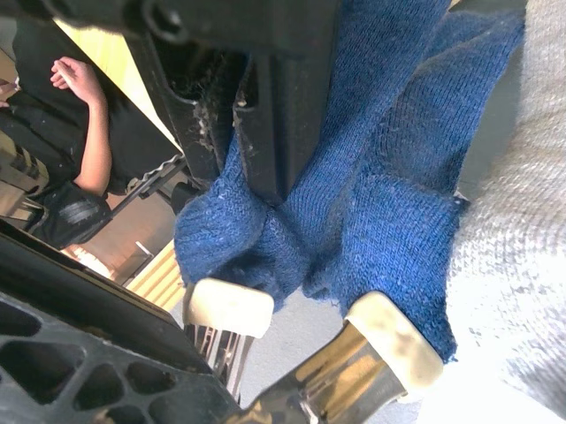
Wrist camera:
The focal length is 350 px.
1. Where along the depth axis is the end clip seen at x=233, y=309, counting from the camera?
Maybe 7.8 cm.
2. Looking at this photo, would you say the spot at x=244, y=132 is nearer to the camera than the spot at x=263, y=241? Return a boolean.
True
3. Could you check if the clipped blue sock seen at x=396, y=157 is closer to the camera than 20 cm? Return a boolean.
True
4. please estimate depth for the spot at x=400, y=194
Approximately 6.8 cm.
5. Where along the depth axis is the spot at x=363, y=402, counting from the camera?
Roughly 6.8 cm from the viewpoint.
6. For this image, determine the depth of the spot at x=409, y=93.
Looks like 9.2 cm.
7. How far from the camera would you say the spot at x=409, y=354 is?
7.0 cm or so.
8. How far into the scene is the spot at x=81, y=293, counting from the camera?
6.5 cm from the camera.
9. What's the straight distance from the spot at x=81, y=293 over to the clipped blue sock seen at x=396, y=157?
Roughly 7.3 cm.
